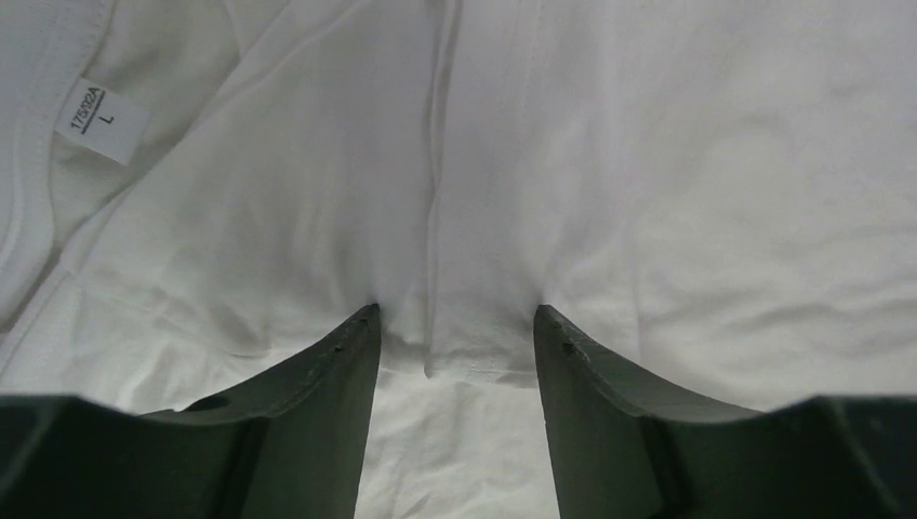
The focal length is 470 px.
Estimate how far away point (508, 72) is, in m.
0.12
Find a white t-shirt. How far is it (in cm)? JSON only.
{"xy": [649, 162], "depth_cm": 14.0}
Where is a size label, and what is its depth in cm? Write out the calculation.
Pixel: (101, 122)
Endpoints: (89, 149), (115, 93)
Span in the image = √((115 - 89)² + (149 - 93)²) = 62 px
Actual span ≈ 1.5 cm
Depth = focal length × actual span / span in the image = 470 × 1.5 / 62 = 11.4 cm
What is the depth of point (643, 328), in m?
0.17
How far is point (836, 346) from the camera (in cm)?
18.3
